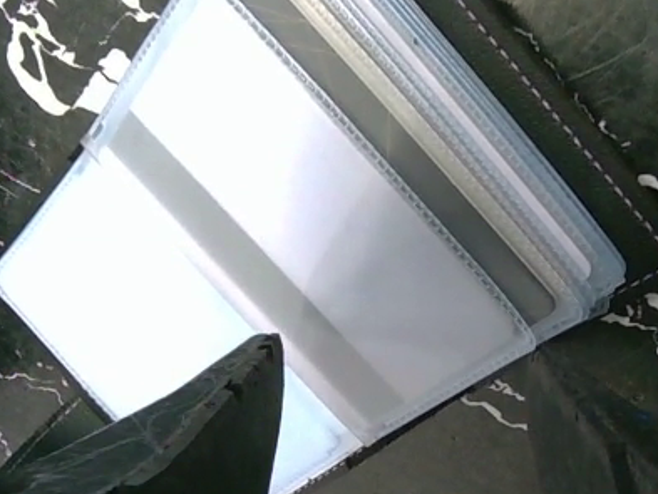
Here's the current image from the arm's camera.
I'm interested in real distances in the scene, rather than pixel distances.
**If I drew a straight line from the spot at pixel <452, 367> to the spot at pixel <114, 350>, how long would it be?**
9 cm

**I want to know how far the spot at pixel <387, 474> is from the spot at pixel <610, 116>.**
11 cm

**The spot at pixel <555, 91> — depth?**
13 cm

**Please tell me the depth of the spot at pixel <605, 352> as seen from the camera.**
15 cm

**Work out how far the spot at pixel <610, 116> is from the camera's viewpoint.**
13 cm

